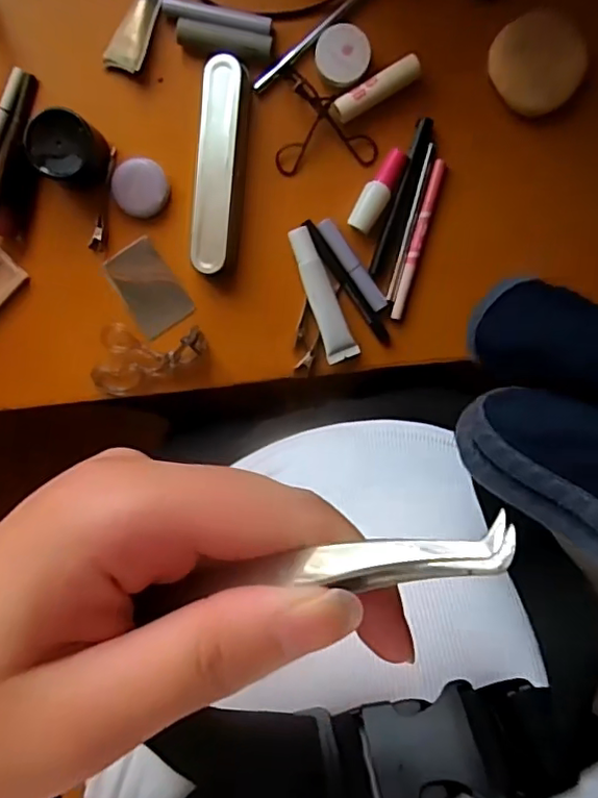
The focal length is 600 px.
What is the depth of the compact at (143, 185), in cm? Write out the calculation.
Edge pixels: (141, 157), (141, 219)
True size across the line of sight ≈ 5.1 cm
Size in pixels = 219 - 157 = 62 px
Depth = focal length · true size / size in pixels = 600 · 5.1 / 62 = 49.4 cm
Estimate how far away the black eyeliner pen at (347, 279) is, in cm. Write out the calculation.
Edge pixels: (304, 222), (389, 345)
True size across the line of sight ≈ 12.7 cm
Size in pixels = √((389 - 304)² + (345 - 222)²) = 150 px
Depth = focal length · true size / size in pixels = 600 · 12.7 / 150 = 50.8 cm
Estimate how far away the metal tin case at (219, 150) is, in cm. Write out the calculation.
Edge pixels: (229, 54), (211, 276)
True size across the line of sight ≈ 18.2 cm
Size in pixels = √((229 - 211)² + (276 - 54)²) = 223 px
Depth = focal length · true size / size in pixels = 600 · 18.2 / 223 = 49.0 cm
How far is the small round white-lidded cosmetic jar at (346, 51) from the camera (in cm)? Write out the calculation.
Edge pixels: (342, 23), (342, 88)
True size across the line of sight ≈ 5.2 cm
Size in pixels = 88 - 23 = 65 px
Depth = focal length · true size / size in pixels = 600 · 5.2 / 65 = 48.0 cm
